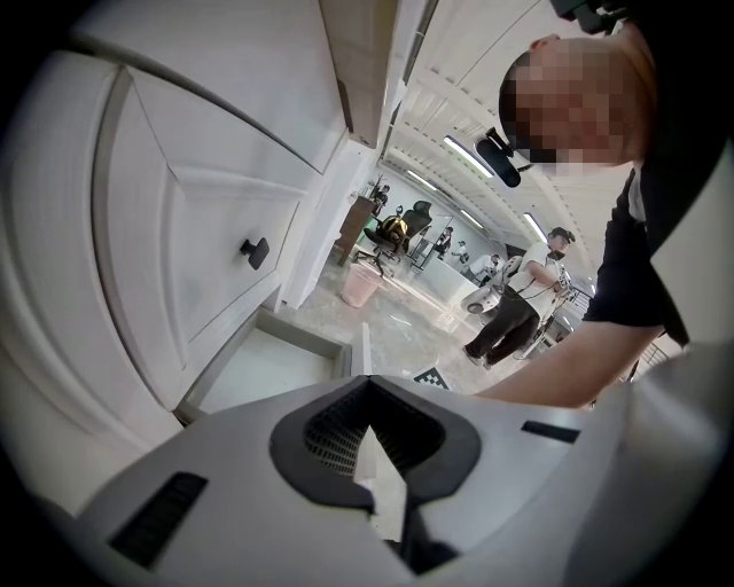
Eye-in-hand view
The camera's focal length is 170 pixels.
Between point x=345, y=303 and point x=281, y=185, which is nearer the lens? Answer in a sentence. The nearer one is point x=281, y=185.
Between point x=278, y=228 and point x=405, y=320, which is nearer the lens? Answer in a sentence. The nearer one is point x=278, y=228.
Between point x=498, y=201 and point x=415, y=319, which is nearer the lens? Answer in a sentence. The nearer one is point x=415, y=319.
Give the depth of point x=383, y=315 relative to the camera. Answer in meters. A rough figure will do. Tell me briefly. Approximately 1.5 m.
